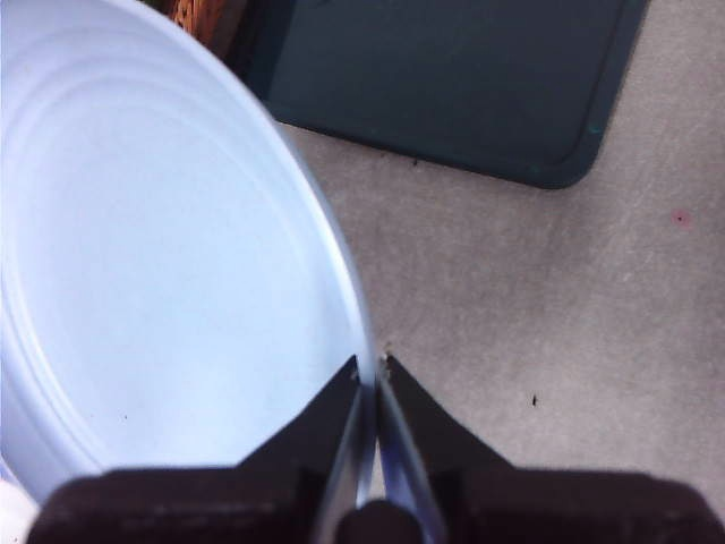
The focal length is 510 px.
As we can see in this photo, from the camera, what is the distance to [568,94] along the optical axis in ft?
1.038

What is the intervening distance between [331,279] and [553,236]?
20.8cm

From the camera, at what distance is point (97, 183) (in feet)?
0.555

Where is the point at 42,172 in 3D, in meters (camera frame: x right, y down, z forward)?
(-0.112, -0.033, 0.175)

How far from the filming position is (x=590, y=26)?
0.320 m

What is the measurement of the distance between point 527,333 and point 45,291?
24.3cm

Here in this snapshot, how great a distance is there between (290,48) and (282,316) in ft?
0.915

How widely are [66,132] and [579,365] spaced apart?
27.1cm

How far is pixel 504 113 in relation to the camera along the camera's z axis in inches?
12.75

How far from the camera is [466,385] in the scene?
306mm

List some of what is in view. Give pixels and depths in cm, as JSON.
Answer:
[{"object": "blue plate", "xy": [160, 251], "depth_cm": 16.9}]

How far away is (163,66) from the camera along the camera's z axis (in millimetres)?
139

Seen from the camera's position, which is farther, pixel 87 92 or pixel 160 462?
pixel 160 462

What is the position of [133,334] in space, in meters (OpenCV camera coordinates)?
(-0.086, 0.023, 0.185)

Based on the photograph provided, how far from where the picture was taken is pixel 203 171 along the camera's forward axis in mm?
151

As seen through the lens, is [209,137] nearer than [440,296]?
Yes

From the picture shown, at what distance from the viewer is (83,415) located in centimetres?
20.0

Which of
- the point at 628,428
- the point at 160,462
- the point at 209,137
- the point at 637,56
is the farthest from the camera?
the point at 637,56
